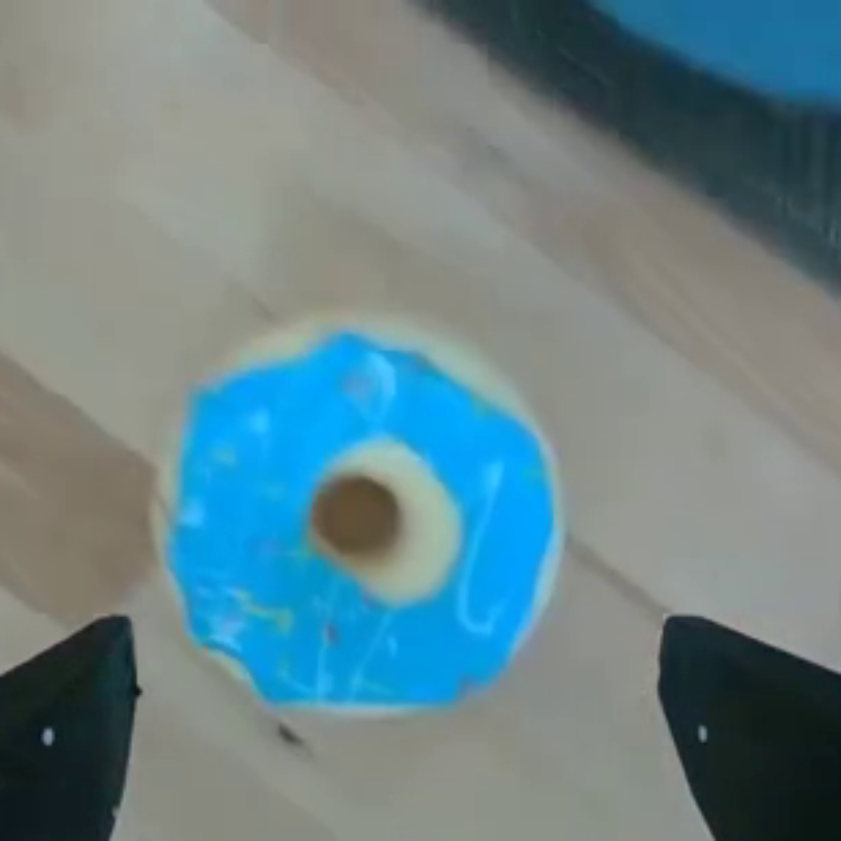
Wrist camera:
Side to side, the width of the small blue donut is about 73 mm.
The image puts the small blue donut at a depth of 175 mm.
